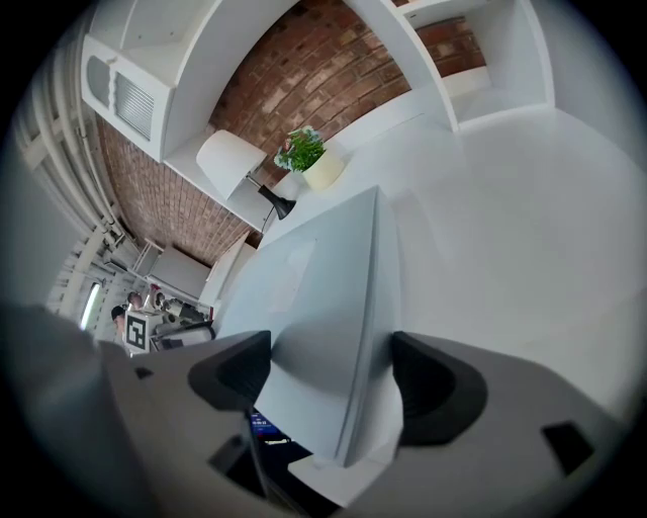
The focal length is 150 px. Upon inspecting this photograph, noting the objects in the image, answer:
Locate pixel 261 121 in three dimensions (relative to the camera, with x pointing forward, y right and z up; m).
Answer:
(0.482, -0.286, 0.570)

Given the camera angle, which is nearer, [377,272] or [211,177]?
[377,272]

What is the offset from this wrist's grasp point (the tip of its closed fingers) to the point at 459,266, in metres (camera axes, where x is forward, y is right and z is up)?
(0.021, 0.138, 0.045)

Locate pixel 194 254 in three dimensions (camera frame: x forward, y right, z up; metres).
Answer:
(1.832, -1.999, 0.057)

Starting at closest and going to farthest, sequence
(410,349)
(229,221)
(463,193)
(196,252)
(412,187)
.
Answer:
1. (410,349)
2. (463,193)
3. (412,187)
4. (229,221)
5. (196,252)

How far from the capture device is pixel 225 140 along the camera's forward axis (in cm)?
34.1

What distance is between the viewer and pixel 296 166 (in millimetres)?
389

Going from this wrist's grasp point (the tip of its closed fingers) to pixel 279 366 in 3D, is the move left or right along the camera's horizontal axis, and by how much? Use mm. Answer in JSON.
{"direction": "left", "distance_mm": 25}

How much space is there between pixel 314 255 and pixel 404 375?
0.099m

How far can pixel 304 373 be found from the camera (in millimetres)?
70

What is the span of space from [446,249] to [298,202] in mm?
508

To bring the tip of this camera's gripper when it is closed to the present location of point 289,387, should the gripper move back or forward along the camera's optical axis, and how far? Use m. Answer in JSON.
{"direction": "back", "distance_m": 0.038}

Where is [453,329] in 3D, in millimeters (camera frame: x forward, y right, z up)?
(107, 110, -63)

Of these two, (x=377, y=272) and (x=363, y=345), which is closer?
(x=363, y=345)

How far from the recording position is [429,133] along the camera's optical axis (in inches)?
10.21

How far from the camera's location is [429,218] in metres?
0.177

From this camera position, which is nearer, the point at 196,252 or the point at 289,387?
the point at 289,387

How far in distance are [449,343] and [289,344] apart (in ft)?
0.292

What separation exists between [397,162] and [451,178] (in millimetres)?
139

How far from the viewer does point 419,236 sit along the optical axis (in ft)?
0.579

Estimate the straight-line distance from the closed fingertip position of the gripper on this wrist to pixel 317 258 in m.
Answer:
0.054

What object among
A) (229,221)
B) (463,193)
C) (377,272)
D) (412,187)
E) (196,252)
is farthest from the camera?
(196,252)

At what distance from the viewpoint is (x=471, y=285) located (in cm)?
11.2

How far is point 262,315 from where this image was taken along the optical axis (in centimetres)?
11.8

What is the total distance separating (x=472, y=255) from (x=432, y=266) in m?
0.044

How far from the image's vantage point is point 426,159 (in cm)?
22.9

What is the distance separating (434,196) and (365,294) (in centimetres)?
19.8
